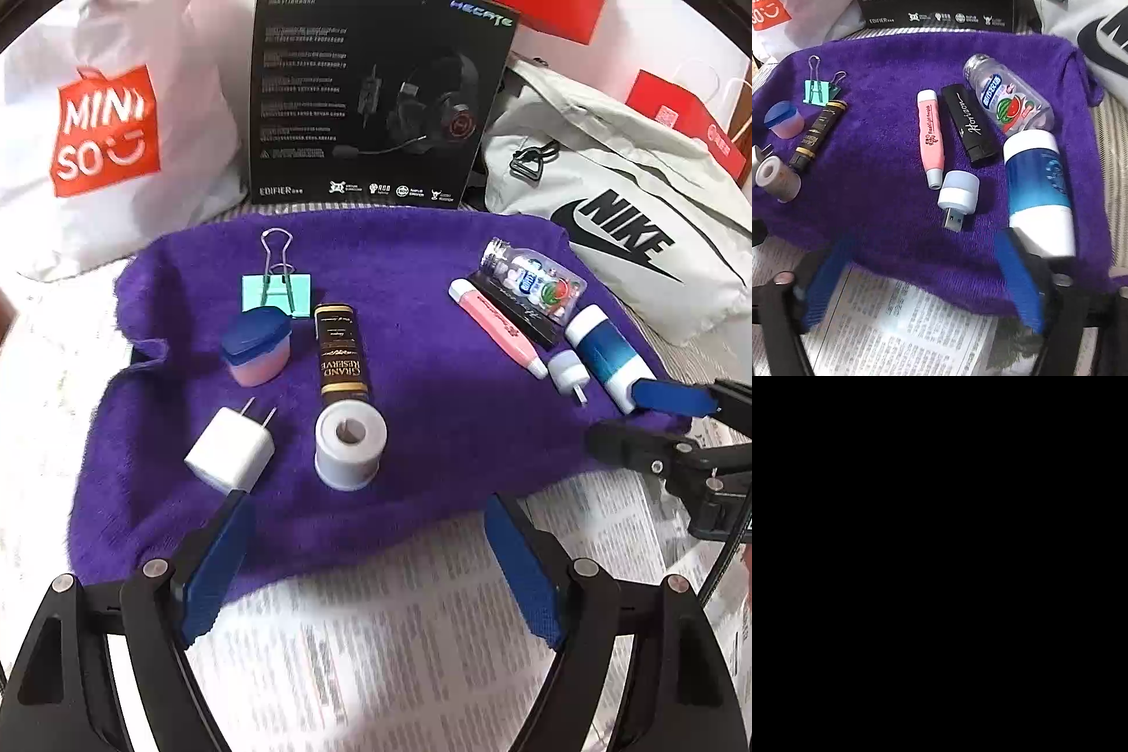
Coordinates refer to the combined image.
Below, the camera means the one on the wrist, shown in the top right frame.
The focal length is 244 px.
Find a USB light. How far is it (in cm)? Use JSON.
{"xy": [956, 192], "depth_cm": 13.7}
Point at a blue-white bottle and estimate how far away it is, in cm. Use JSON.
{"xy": [1039, 190], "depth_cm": 11.5}
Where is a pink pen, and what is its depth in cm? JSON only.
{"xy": [931, 134], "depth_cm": 17.5}
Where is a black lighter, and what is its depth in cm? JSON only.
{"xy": [970, 124], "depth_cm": 17.3}
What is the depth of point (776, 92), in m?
0.248
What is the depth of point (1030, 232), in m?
0.108
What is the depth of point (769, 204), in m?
0.188
